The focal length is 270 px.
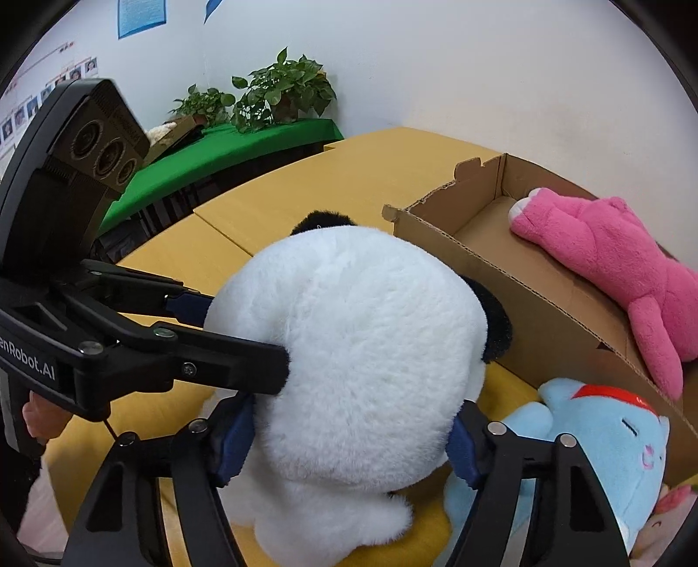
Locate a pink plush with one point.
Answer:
(611, 244)

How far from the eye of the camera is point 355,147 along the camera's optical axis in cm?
59.7

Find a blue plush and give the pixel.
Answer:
[611, 440]

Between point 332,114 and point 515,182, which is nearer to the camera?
point 515,182

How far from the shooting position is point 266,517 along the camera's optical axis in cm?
9.0

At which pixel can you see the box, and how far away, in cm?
[480, 266], 15.5 cm

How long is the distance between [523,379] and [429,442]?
14.5 centimetres

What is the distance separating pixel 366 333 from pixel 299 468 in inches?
2.27

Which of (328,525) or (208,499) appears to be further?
(328,525)

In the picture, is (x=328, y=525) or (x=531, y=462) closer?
(x=531, y=462)

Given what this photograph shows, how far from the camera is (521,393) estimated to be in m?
0.167

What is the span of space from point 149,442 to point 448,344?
0.364 feet

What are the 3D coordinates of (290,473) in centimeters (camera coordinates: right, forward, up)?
(-2.1, 8.7, -6.7)

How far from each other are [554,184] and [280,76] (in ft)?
3.450

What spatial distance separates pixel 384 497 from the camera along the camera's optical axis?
0.098 metres

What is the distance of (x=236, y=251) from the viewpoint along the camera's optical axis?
308 millimetres

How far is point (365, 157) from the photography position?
527 mm

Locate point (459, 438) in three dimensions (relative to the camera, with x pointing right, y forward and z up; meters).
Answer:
(0.039, 0.077, -0.047)

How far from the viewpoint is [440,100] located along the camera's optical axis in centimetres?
65.4

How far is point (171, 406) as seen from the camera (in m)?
0.175
